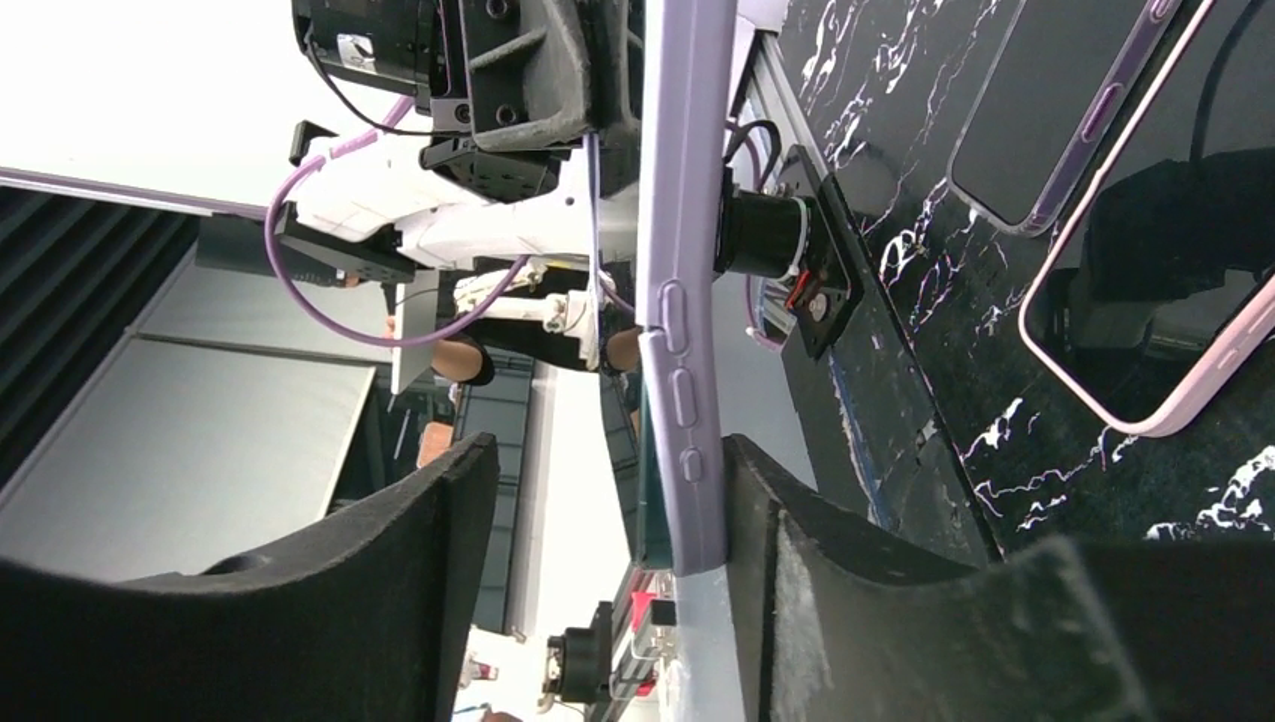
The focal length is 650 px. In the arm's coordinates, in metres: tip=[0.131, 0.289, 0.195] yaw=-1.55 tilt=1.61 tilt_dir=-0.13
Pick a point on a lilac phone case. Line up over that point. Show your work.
Lilac phone case: at (1065, 166)
Going straight down, the gripper lands at: (1223, 532)
Gap right in the image ~ 0.047 m (measured in the arm's xy plane; from this camera angle, the point appears left of the landing spot)
Gap up in the image ~ 0.133 m
Image right, in the arm's axes = (cos(yaw), sin(yaw)) = (cos(-1.55), sin(-1.55)) = (0.021, -1.000)
Image up, in the arm's axes = (-sin(yaw), cos(yaw)) = (1.000, 0.021)
Move = gap right * image right + gap up * image up = 0.047 * (0.021, -1.000) + 0.133 * (1.000, 0.021) = (0.134, -0.044) m
Target = tip + move = (0.131, 0.289) + (0.134, -0.044) = (0.265, 0.245) m
Length of the move = sqrt(0.134**2 + (-0.044)**2) = 0.141 m
Lined up before moving (within 0.02 m)? 0.141 >= 0.02, so no
